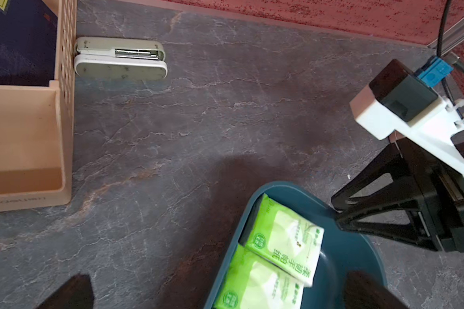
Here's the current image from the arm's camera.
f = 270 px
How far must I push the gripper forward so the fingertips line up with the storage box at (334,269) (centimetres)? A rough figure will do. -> 15 cm
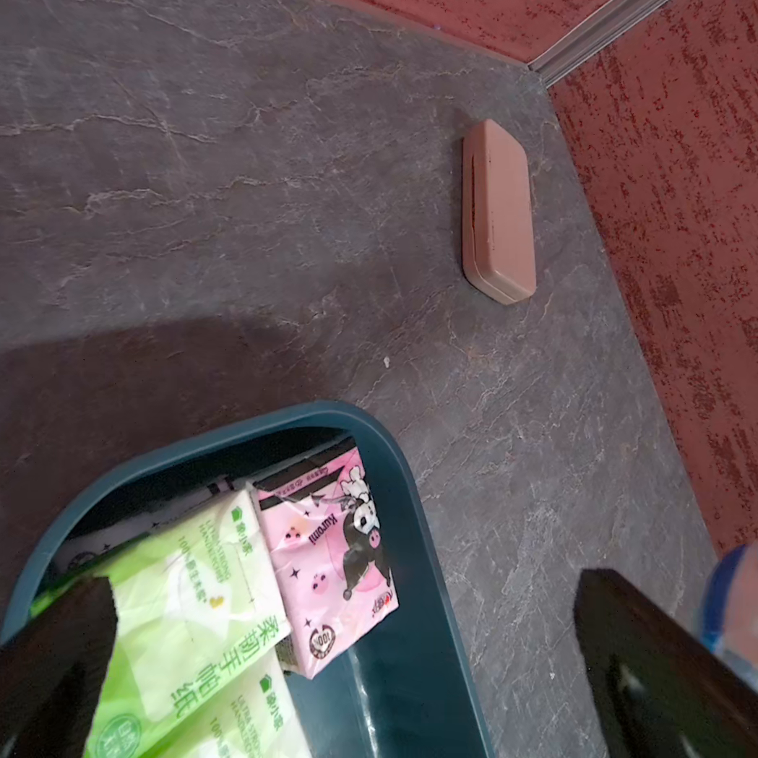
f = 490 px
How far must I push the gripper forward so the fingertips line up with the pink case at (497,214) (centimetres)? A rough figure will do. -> 36 cm
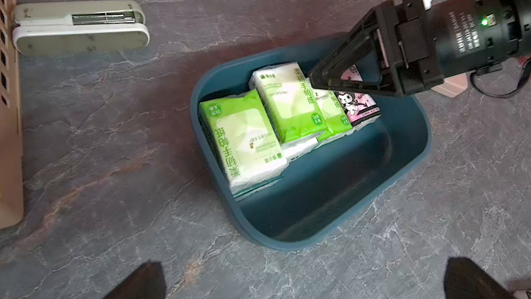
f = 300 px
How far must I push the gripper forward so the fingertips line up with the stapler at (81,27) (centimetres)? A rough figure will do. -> 21 cm
